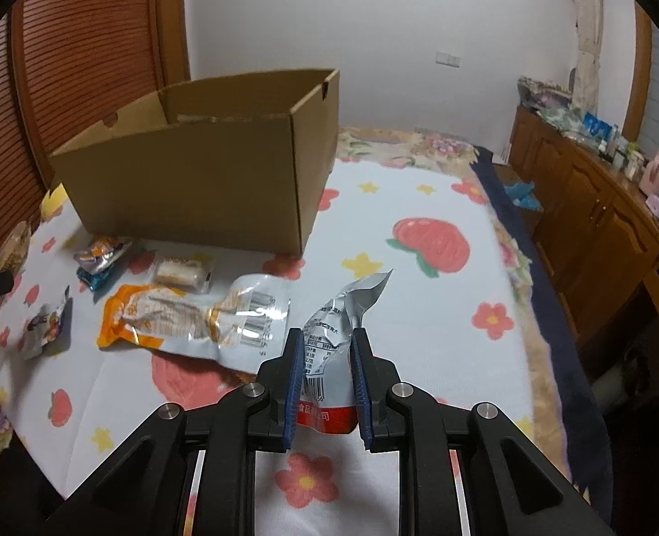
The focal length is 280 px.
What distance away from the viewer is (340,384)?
10.3cm

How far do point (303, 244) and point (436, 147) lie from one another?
1153 mm

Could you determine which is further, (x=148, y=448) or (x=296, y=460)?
(x=296, y=460)

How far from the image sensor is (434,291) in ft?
0.694

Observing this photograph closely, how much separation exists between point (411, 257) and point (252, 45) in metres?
2.139

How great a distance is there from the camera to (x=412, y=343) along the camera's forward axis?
0.595 ft

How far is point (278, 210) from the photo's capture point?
0.202m

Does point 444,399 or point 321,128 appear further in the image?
point 321,128

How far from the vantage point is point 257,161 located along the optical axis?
0.561ft

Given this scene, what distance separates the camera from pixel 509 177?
148.8cm

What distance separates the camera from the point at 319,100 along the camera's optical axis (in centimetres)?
21.1

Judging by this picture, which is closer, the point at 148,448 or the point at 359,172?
the point at 148,448

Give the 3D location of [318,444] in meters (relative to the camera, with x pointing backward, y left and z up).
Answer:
(-0.137, 0.006, -0.100)

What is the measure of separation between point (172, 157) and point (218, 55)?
2.205 m

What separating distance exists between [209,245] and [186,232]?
2.6cm

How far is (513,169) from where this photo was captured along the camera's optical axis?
1596 millimetres

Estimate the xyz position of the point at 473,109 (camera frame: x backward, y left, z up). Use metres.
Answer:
(-1.585, -1.045, 1.132)

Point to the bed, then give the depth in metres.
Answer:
(424,326), 0.191 metres
